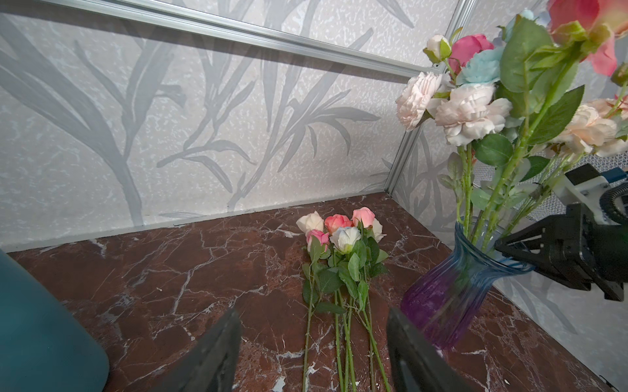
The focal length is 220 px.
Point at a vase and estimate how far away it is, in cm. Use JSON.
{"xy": [441, 302], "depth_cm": 35.7}
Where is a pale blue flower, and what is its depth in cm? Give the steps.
Position in the image: (480, 71)
Endpoints: (479, 52), (481, 83)
Size in the image = √((481 - 479)² + (83 - 52)²) = 31 px
Real size ≈ 3.5 cm
Distance = focal length × real size / size in the image = 220 × 3.5 / 31 = 24.8 cm
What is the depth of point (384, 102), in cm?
67.3
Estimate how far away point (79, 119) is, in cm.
37.9
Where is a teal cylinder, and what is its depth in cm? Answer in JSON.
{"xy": [53, 358], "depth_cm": 21.5}
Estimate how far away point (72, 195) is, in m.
0.429
